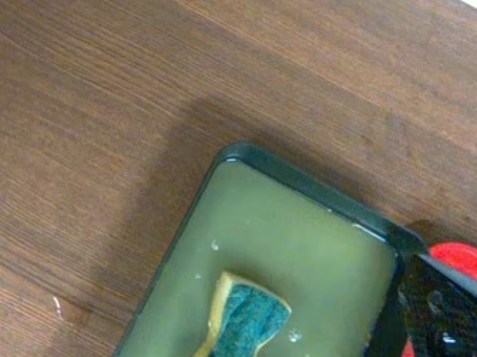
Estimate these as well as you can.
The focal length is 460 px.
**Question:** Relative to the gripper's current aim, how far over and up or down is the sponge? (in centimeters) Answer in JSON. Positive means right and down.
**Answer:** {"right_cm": 5.4, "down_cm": 20.3}

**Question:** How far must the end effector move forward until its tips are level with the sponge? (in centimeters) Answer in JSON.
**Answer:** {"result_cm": 17.1}

